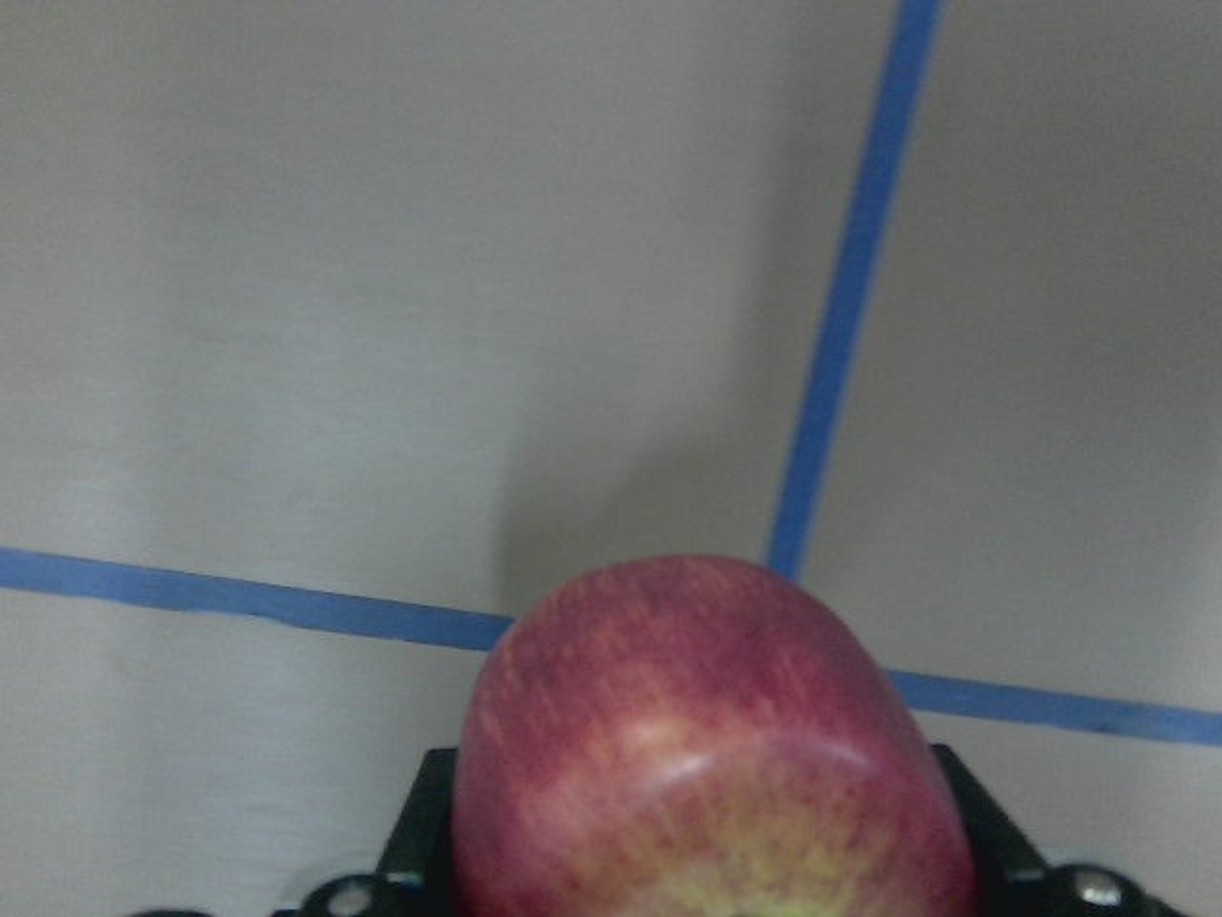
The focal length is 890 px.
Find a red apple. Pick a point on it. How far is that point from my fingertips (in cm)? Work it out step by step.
Where the fingertips would meet: at (684, 779), depth ≈ 16.0 cm
Red apple: at (684, 746), depth ≈ 11.3 cm
Forward = object depth - fingertip depth = 11.3 - 16.0 = -4.7 cm
Right of the fingertips ≈ -0.4 cm
Down from the fingertips ≈ -2.1 cm
Distance = √(forward² + right² + down²) = √((-4.7)² + (-0.4)² + (-2.1)²) = 5.2 cm
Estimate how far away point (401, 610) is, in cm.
22.1
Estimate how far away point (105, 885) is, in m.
0.230
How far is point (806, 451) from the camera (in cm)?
22.1
